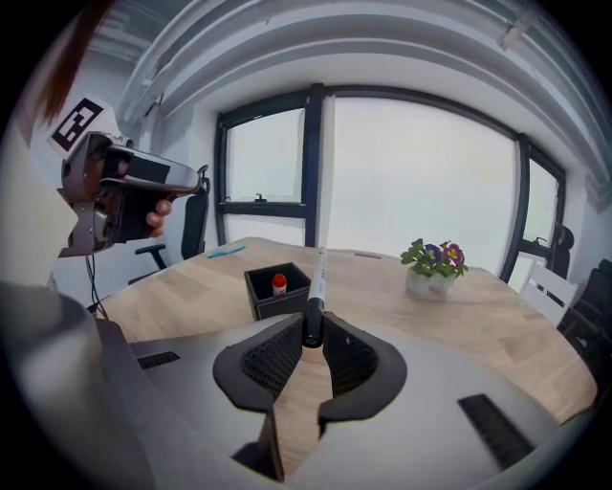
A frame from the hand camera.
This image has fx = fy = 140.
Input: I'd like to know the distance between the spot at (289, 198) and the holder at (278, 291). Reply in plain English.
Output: I'd say 38.1 inches.
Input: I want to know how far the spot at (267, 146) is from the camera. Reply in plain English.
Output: Maybe 37.7 inches.
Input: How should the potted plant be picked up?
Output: Grip it gently by the white pot and keep it upright, so the petals and leaves aren't crushed.
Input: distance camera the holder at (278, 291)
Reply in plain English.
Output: Its depth is about 6.5 inches.
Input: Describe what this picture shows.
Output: A gripper holds a slim pen-like object above a wooden table with a black open box and a potted plant, while a person on the left holds another device in front of large windows.
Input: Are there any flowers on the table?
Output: Yes, there are purple flowers with green leaves on the table.
